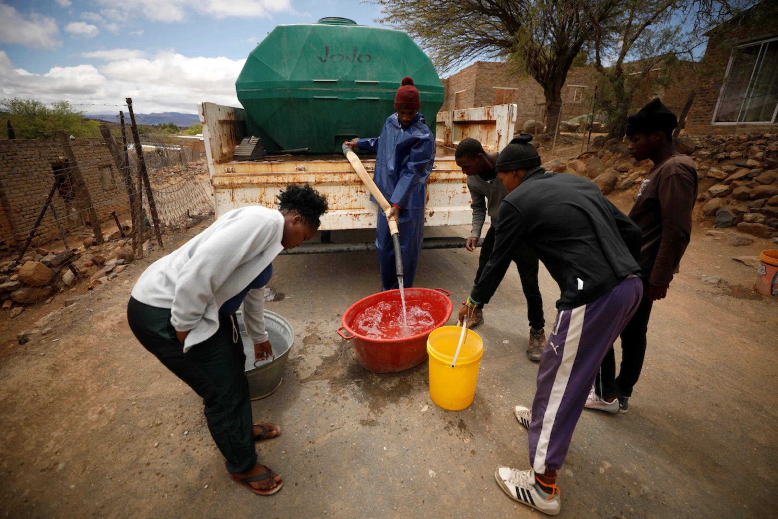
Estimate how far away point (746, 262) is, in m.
4.324
